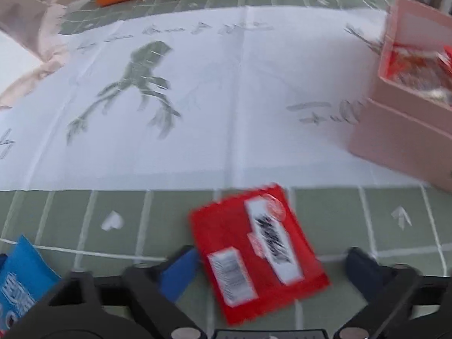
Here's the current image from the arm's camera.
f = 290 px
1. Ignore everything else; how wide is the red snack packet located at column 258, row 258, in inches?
About 2.2 inches.
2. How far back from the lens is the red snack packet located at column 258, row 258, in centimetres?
About 14.6 centimetres.
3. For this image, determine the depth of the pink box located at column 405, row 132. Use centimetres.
About 16.6 centimetres.
